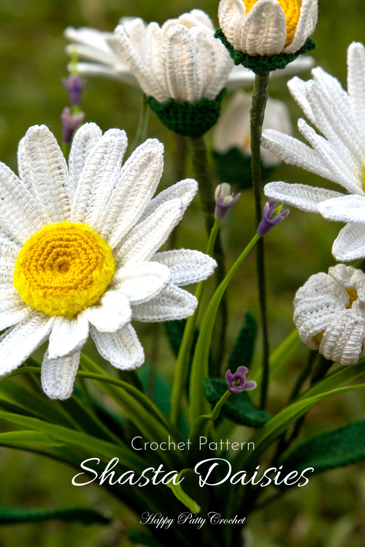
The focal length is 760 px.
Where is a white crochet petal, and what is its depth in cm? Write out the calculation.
Pixel: (132, 191)
Endpoints: (107, 240), (157, 141)
Span in the image = √((157 − 107)² + (240 − 141)²) = 111 px
True span ≈ 3.6 cm
Distance from the camera = focal length × true span ÷ span in the image = 760 × 3.6 ÷ 111 = 24.6 cm
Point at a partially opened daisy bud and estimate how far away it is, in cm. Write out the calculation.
Pixel: (178, 69)
Endpoints: (138, 18), (210, 126)
Span in the image = √((210 − 138)² + (126 − 18)²) = 130 px
True span ≈ 4.8 cm
Distance from the camera = focal length × true span ÷ span in the image = 760 × 4.8 ÷ 130 = 28.1 cm
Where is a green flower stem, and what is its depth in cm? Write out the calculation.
Pixel: (255, 168)
Endpoints: (257, 75), (263, 406)
Span in the image = √((263 − 257)² + (406 − 75)²) = 331 px
True span ≈ 10.7 cm
Distance from the camera = focal length × true span ÷ span in the image = 760 × 10.7 ÷ 331 = 24.6 cm
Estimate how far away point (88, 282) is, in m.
0.24
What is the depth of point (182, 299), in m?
0.23
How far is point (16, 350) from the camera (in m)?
0.23
